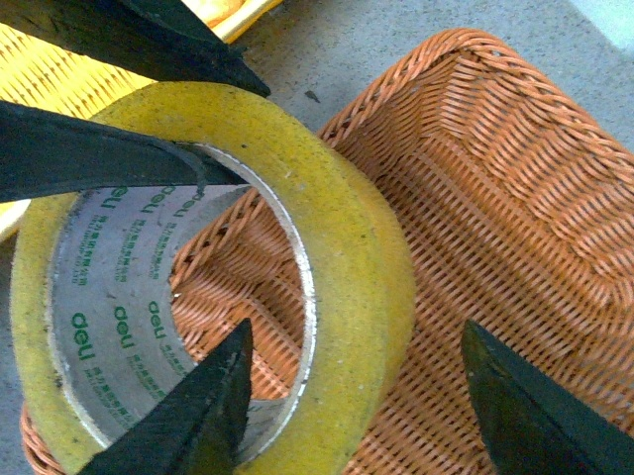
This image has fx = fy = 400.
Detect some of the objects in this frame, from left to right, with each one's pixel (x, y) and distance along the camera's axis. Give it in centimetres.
- yellow basket: [34, 72]; 27.5 cm
- brown woven basket: [514, 207]; 26.9 cm

